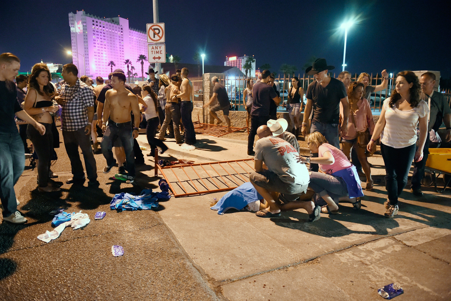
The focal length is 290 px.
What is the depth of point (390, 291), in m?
2.63
